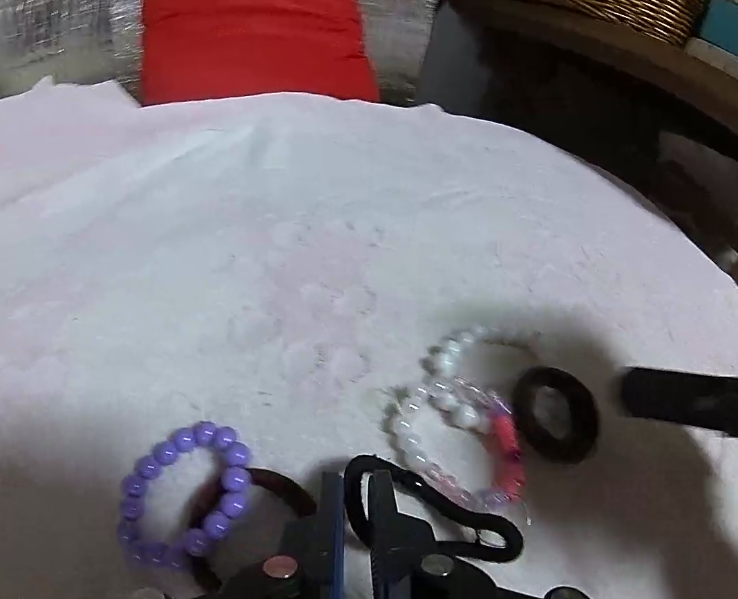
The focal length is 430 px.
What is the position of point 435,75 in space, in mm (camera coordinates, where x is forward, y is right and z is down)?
(926, 164, -554)

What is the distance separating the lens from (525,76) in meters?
0.96

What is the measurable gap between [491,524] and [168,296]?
17.7 centimetres

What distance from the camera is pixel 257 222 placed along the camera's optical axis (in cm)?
25.5

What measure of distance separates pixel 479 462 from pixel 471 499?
0.056 feet

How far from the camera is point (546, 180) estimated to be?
0.44m

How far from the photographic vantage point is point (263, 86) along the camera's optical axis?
58.0cm

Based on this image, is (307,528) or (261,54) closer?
(307,528)

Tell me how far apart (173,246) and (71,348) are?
8.7 cm

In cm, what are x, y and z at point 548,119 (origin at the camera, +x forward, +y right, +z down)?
(95.1, 45.3, -47.6)

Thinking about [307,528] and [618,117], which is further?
[618,117]

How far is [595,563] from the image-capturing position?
0.399 feet

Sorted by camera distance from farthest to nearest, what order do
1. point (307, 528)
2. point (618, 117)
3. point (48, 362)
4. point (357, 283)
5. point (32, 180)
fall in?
point (618, 117), point (32, 180), point (357, 283), point (48, 362), point (307, 528)

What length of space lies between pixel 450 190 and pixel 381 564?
1.018 feet

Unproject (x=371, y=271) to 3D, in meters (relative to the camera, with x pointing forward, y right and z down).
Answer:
(0.230, 0.001, -0.015)

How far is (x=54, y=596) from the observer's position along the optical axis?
83 mm

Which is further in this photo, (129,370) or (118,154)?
(118,154)

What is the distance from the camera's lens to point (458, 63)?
92.2cm

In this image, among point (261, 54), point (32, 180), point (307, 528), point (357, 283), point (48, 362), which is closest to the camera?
point (307, 528)

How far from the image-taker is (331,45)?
0.64 metres

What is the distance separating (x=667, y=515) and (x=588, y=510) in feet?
0.16

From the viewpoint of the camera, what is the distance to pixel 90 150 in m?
0.33

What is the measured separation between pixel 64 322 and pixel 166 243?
0.254ft
